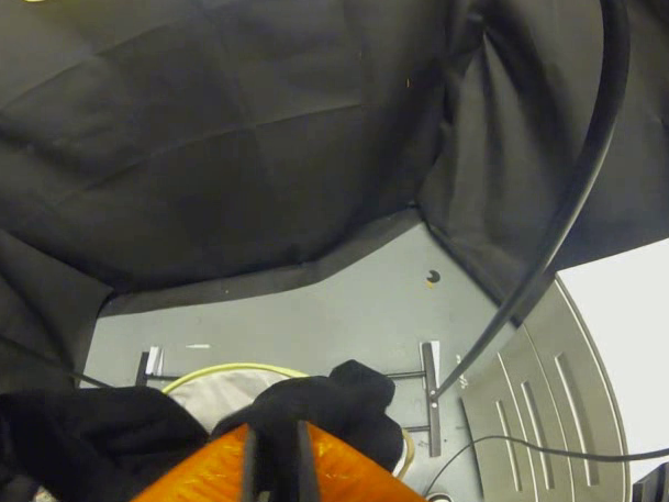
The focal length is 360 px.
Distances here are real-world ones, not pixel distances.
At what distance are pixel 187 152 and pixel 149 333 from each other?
2.299ft

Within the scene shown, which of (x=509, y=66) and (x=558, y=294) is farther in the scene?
(x=509, y=66)

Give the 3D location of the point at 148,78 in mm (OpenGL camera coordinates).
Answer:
(-380, 443, -609)

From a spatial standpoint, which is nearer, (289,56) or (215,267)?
(289,56)

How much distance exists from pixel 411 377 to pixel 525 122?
2.669ft

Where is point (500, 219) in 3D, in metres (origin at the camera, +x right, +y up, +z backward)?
(0.486, 0.112, -0.950)

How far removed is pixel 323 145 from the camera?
35.66 inches

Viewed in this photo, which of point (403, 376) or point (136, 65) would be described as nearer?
point (136, 65)

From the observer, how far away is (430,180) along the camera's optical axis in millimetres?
1132

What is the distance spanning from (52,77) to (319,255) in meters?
1.025

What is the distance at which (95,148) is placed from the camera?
0.682 meters

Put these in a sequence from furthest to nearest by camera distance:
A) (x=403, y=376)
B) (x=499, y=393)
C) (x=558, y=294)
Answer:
(x=403, y=376) > (x=499, y=393) > (x=558, y=294)

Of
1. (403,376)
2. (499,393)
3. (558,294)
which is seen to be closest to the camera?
(558,294)

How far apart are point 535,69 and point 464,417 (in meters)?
0.986

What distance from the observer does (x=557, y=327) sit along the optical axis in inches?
14.79

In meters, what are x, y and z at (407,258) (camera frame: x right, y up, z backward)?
(0.239, -0.026, -1.141)

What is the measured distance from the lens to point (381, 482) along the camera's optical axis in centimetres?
9.1

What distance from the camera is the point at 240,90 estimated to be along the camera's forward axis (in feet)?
2.337

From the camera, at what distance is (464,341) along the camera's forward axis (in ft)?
3.019

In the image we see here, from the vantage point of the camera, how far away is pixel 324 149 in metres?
0.918

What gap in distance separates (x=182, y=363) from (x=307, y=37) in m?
1.066

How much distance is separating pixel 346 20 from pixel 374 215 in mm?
710

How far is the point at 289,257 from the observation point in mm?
1204
